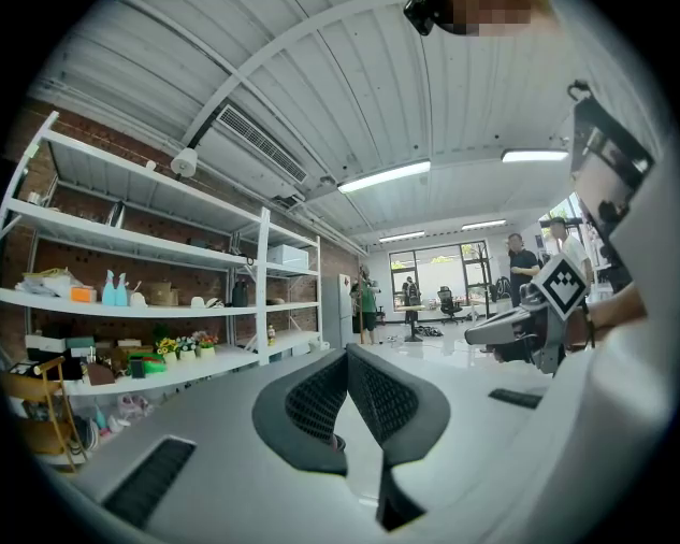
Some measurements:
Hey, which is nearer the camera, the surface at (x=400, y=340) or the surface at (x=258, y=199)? surface at (x=258, y=199)
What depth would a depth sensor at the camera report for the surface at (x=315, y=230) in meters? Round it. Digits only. 3.3
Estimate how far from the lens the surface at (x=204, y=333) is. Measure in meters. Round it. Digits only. 1.2
